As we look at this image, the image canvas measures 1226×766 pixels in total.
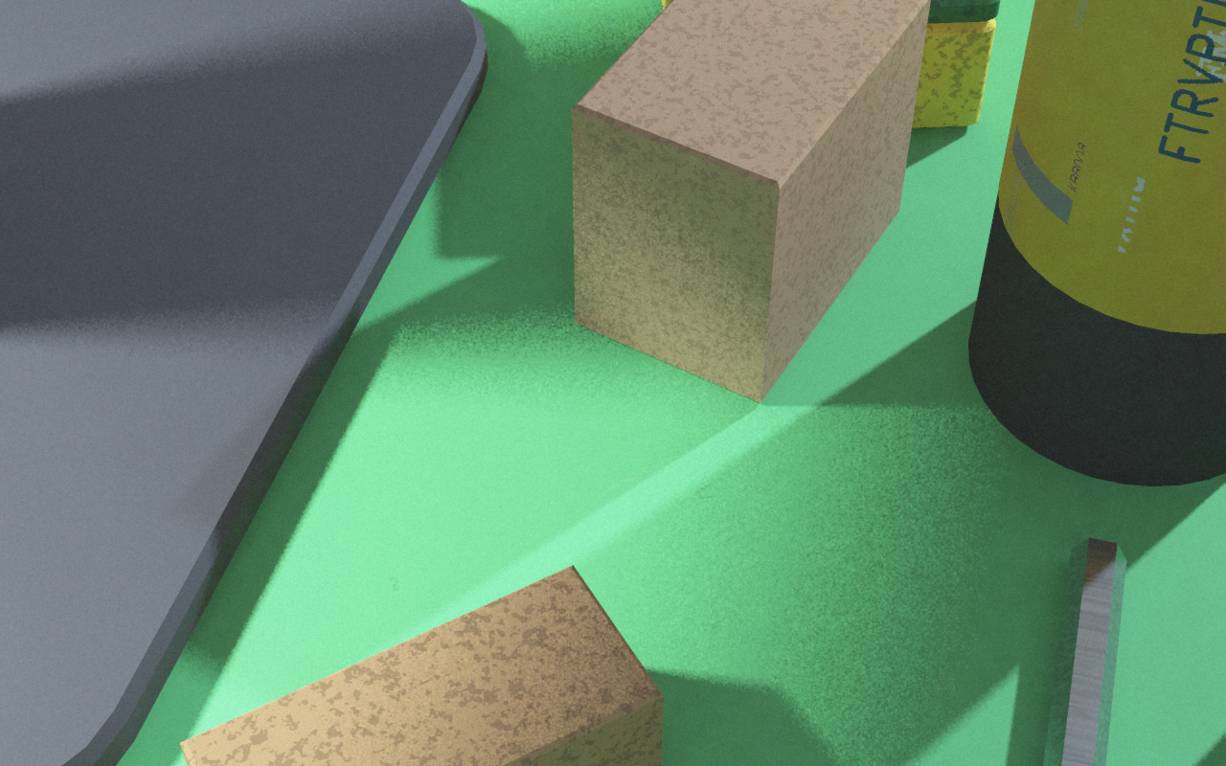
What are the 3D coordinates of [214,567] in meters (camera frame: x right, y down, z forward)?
(-0.068, 0.031, 0.337)

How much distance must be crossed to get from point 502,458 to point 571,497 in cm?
1.6

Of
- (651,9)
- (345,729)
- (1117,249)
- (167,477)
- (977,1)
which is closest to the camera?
(345,729)

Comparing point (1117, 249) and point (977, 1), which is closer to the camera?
point (1117, 249)

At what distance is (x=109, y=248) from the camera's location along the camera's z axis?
15.14 inches

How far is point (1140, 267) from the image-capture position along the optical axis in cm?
32.1

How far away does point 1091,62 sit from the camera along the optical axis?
0.304m

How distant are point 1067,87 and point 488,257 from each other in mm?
131

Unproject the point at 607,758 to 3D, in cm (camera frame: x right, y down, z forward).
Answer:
(-0.1, 5.7, 30.2)

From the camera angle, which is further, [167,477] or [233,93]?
[233,93]

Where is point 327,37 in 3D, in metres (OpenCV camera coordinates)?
(-0.061, -0.074, 0.428)

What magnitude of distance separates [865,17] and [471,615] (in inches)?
5.25

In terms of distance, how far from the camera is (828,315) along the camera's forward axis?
387 mm

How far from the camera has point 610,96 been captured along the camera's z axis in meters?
0.345

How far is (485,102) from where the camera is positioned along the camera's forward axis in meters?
0.429

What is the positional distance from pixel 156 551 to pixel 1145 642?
167mm

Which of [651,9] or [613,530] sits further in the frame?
[651,9]

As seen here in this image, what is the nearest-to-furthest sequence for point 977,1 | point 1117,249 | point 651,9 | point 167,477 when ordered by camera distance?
point 1117,249 < point 167,477 < point 977,1 < point 651,9

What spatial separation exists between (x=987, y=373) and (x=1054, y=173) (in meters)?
0.055

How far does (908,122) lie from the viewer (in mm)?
385

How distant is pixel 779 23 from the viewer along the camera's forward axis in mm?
359

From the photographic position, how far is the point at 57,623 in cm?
32.6
